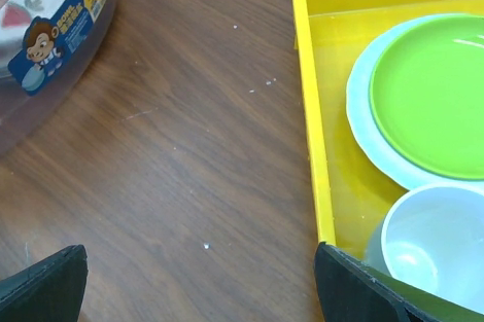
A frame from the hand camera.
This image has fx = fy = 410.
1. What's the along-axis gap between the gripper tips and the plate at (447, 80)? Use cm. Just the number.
21.9
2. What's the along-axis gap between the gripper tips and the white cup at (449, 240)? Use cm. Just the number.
8.5
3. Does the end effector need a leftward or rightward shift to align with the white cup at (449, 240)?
right
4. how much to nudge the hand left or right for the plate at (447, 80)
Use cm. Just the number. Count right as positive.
21.0
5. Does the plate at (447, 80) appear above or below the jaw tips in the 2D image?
above
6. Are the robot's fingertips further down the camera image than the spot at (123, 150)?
yes
